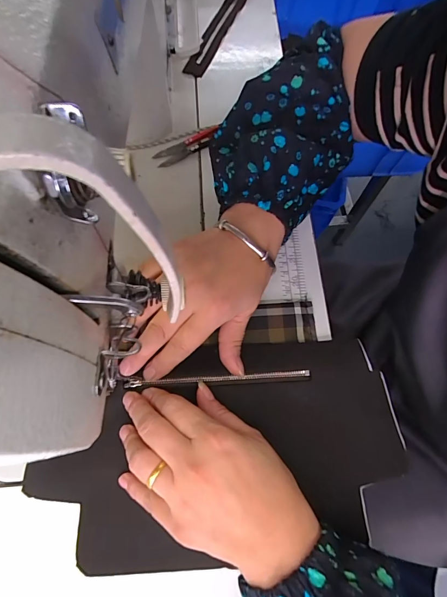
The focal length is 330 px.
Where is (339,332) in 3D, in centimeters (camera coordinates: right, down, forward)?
(16.2, 5.0, 46.7)

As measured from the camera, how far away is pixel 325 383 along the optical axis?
284 millimetres

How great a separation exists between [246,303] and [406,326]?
18.0 cm

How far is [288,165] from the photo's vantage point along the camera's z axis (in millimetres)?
281

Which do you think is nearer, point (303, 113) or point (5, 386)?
point (5, 386)

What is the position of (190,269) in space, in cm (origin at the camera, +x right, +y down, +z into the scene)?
(-2.6, -2.1, 25.5)

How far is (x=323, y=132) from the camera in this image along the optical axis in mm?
310

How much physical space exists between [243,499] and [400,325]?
9.46 inches

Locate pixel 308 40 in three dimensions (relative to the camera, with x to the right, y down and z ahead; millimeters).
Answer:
(78, -238, 323)

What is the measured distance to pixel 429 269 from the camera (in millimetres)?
295

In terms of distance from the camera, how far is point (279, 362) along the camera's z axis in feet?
0.958

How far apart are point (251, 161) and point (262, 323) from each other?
0.461 feet

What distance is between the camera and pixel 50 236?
10.2 centimetres

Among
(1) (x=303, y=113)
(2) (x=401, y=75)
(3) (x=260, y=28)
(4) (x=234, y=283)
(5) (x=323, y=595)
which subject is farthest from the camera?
(3) (x=260, y=28)

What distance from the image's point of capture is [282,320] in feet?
1.002

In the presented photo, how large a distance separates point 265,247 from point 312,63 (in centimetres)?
17.3

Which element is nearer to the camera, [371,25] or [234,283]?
[234,283]

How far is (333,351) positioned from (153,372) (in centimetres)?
15.8

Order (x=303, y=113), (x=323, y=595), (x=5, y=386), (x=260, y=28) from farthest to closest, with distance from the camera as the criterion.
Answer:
(x=260, y=28) → (x=303, y=113) → (x=323, y=595) → (x=5, y=386)

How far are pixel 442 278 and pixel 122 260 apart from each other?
0.951 ft

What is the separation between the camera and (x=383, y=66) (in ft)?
0.944

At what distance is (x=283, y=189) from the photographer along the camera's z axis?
11.00 inches

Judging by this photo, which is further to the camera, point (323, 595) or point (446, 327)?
point (446, 327)
